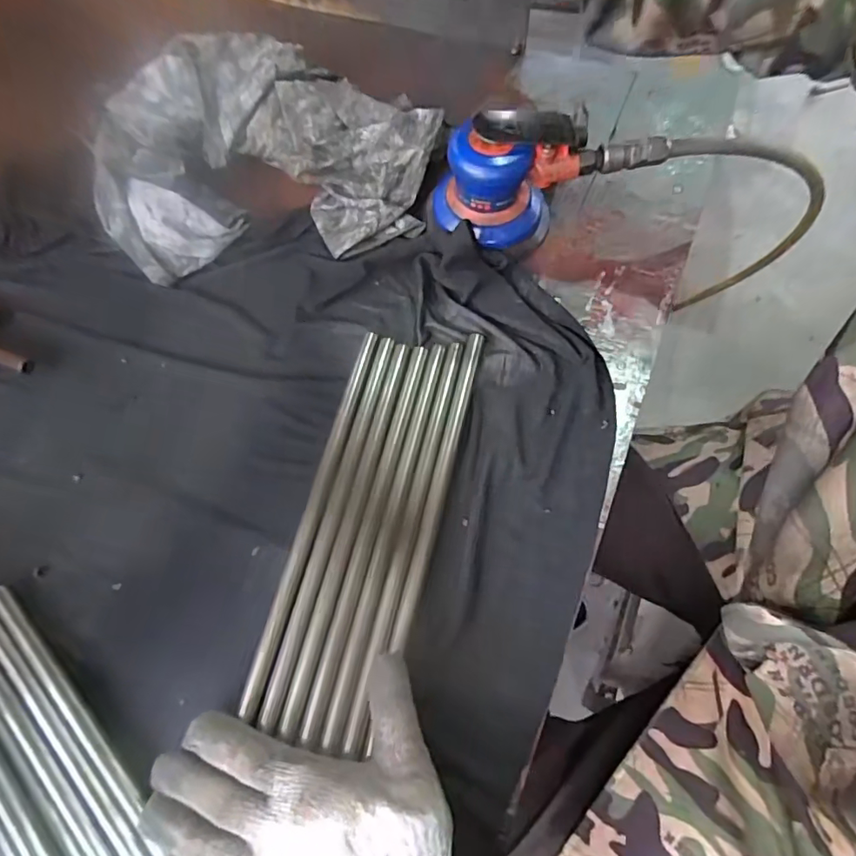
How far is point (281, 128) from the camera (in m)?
0.45
